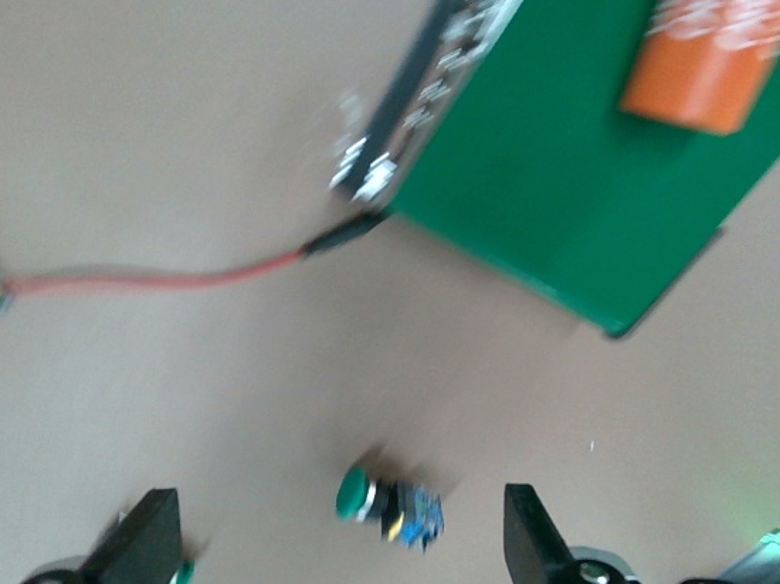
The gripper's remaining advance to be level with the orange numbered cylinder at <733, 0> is 6 centimeters.
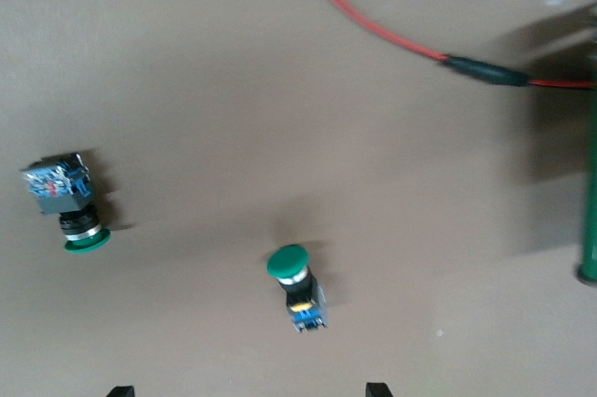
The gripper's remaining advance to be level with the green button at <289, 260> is 17 centimeters.
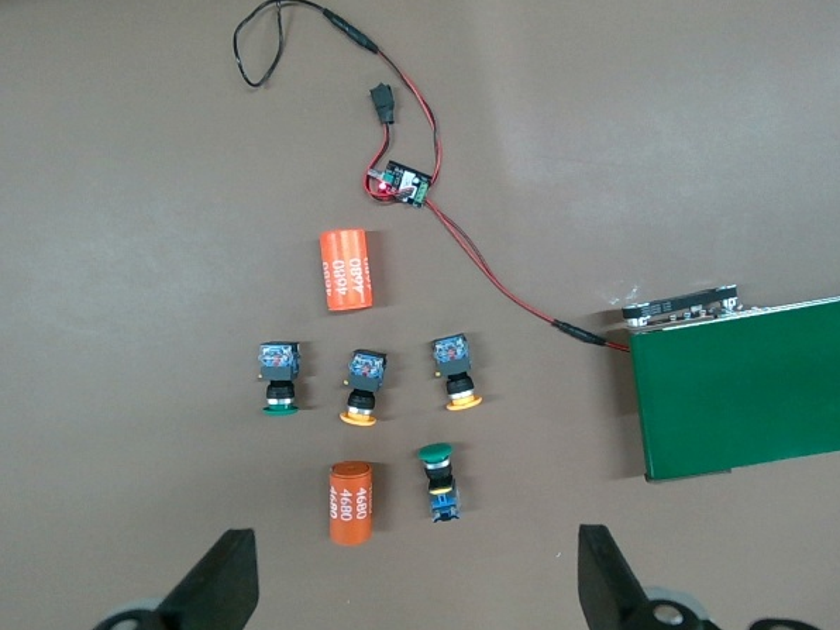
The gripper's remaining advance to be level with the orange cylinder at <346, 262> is 40 centimeters.
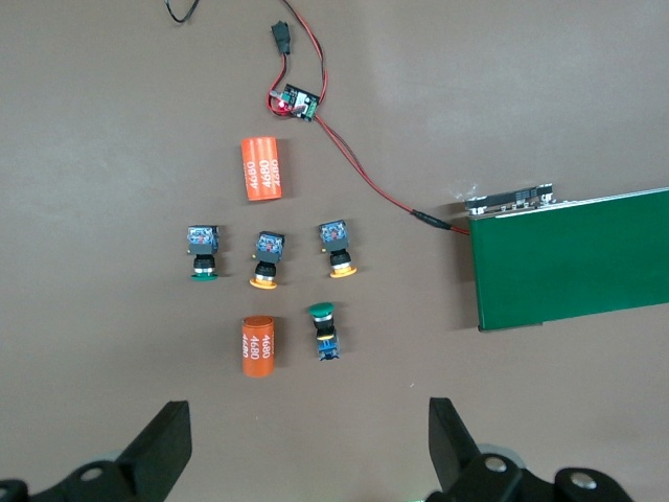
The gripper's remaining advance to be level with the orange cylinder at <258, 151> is 38 centimeters.
